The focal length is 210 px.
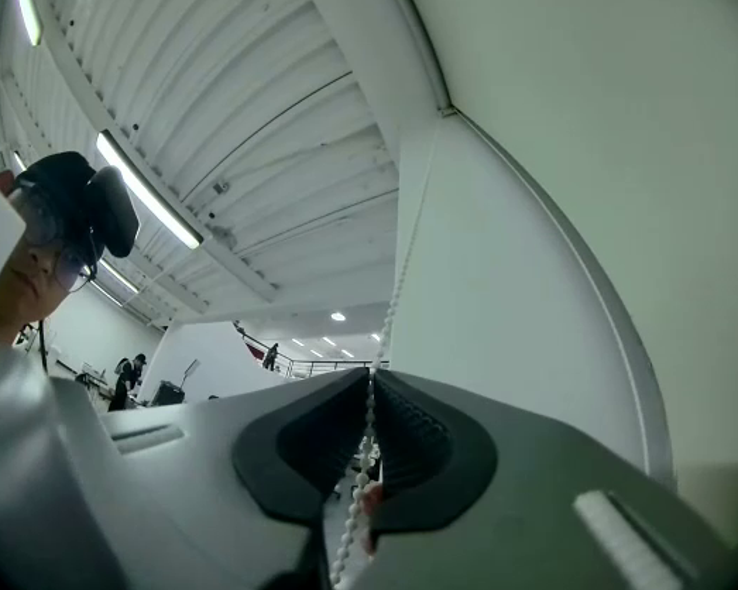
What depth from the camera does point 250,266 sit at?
6.722 ft

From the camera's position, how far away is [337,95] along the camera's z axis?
0.756 metres

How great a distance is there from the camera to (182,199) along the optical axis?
1370mm

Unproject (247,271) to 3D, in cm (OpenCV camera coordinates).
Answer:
(-125.8, -22.0, 203.1)

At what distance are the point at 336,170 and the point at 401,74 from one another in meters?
0.694

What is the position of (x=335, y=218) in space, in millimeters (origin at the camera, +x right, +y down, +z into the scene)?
(-244, -544, 1437)

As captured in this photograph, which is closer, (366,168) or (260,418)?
(260,418)

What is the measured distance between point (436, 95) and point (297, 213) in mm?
1197

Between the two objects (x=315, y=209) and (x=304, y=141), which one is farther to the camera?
(x=315, y=209)

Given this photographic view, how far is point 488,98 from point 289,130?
1.096m

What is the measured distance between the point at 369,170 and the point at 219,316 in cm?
296.4

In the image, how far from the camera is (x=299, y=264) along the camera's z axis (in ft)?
6.351

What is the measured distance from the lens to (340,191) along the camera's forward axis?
4.094ft

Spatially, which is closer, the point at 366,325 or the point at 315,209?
the point at 315,209

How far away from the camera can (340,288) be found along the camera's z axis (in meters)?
1.922

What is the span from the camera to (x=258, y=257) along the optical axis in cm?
191.9

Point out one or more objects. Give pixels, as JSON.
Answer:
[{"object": "bead chain", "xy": [371, 411]}]

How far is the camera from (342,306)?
1.952 metres
